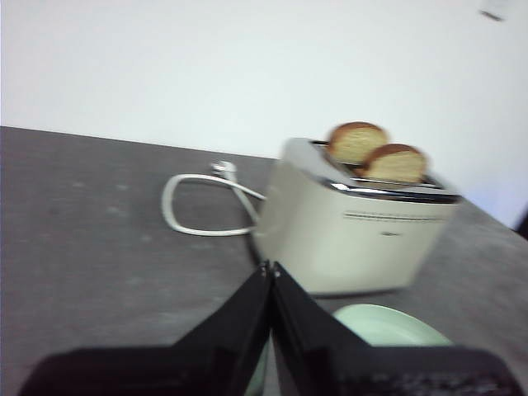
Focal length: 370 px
Input: Which half of the frame is the better place to drop a tool that must not touch the toaster, left or right?
Output: left
Input: If the toaster were pushed to the right in the image, would it end up nearer the photo's centre?
Output: no
